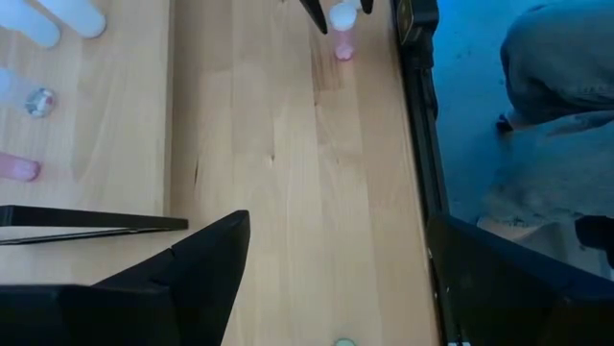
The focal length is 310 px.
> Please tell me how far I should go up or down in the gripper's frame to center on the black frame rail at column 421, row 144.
2.3 centimeters down
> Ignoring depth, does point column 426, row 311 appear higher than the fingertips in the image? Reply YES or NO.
NO
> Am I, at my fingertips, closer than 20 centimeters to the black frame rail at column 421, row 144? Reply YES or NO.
NO
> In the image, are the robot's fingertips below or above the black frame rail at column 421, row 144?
below
